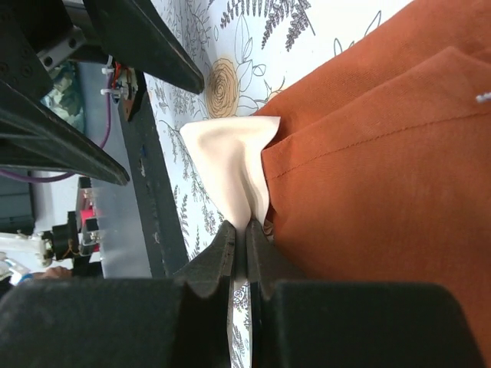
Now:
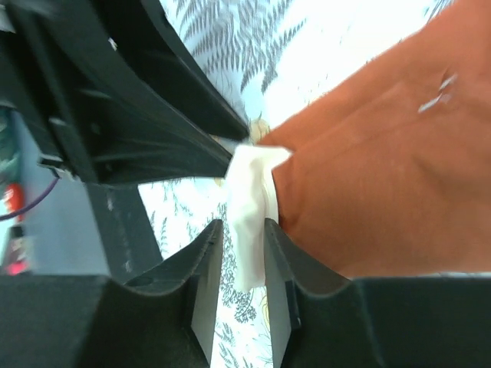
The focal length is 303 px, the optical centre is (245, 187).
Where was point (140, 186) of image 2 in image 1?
[165, 156]
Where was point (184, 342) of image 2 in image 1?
on the gripper
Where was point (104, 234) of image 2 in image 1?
[140, 200]
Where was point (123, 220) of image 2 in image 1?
[153, 189]
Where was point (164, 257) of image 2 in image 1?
[184, 237]
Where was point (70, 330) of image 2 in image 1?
on the gripper
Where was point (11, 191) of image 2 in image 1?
hidden
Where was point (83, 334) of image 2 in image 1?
on the gripper
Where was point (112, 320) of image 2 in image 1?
on the gripper
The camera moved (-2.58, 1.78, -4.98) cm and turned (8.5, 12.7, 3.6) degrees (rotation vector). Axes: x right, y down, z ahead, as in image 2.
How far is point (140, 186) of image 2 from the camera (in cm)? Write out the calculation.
In image 1: (165, 156)
Lens distortion: small
Without the rotation = (165, 156) rotated by (-8.5, -12.7, -3.6) degrees = (87, 208)
Parallax in x = 87 − 140 = -53 px
Pixels from centre = 87 − 245 = -158 px
Depth = (focal length × move right − pixels from centre × move ahead) ÷ parallax = (303 × (-2.58) − (-158) × (-4.98)) ÷ (-53) = (-781.74 − 786.84) ÷ (-53) = -1568.58 ÷ (-53) = 29.6 cm
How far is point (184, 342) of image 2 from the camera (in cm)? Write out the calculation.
In image 1: it moves with the camera, so can't triangulate
Depth by eye ≈ 6.2 cm
